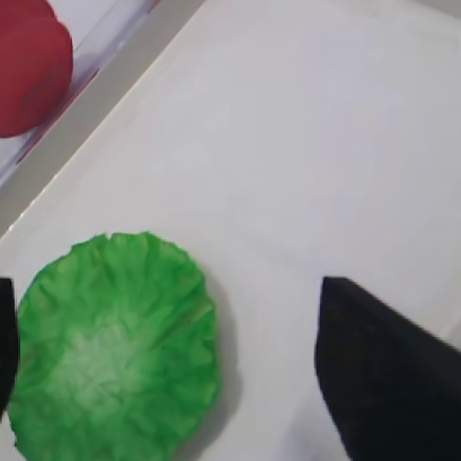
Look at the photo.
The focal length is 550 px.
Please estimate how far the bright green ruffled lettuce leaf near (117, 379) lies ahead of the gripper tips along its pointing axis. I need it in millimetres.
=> 116 mm
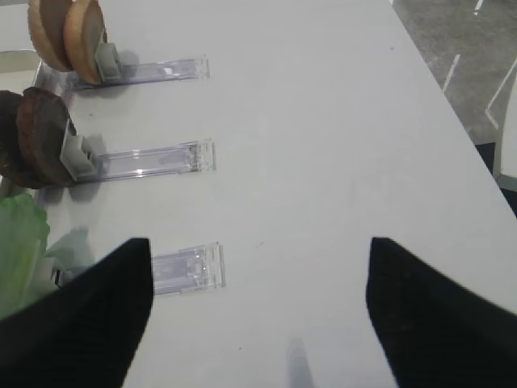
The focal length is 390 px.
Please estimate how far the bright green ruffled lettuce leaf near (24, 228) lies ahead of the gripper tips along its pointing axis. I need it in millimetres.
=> 154 mm
